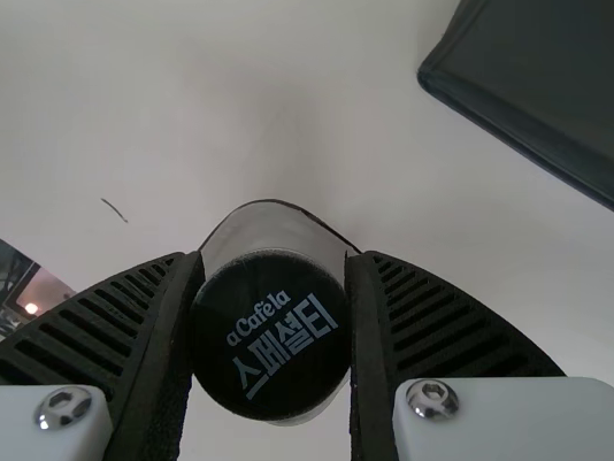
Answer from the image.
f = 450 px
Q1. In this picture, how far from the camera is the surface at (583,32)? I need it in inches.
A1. About 7.8 in from the camera.

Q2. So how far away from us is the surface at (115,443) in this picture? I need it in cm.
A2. Somewhere near 6.3 cm.

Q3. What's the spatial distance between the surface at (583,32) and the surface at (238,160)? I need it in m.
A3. Around 0.198 m.

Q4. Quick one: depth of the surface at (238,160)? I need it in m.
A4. Roughly 0.297 m.

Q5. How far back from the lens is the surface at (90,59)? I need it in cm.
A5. Maybe 29.8 cm.

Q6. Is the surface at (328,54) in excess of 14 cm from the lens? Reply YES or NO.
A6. YES

